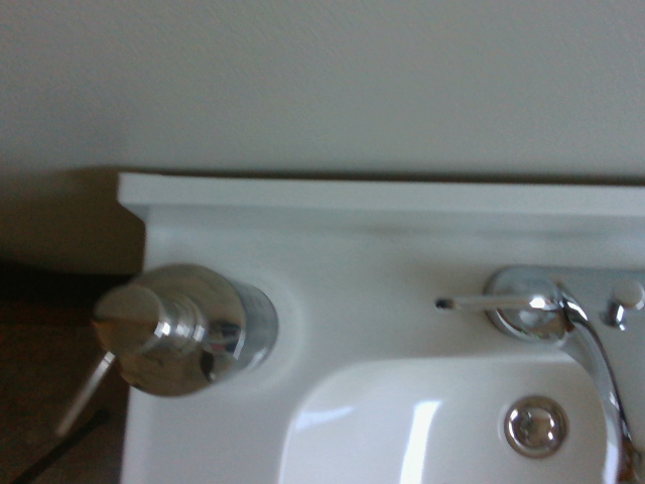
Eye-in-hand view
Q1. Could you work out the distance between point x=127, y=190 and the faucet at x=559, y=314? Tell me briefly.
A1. The direct distance between point x=127, y=190 and the faucet at x=559, y=314 works out to 28.4 cm.

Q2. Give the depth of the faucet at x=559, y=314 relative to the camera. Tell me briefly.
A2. The faucet at x=559, y=314 lies at roughly 39.7 cm from the camera.

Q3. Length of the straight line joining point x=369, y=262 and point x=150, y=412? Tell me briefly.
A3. The vector from point x=369, y=262 to point x=150, y=412 has a length of 17.6 cm.

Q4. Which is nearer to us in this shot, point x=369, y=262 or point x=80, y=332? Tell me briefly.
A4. For point x=369, y=262 versus point x=80, y=332, closer to the camera is point x=369, y=262.

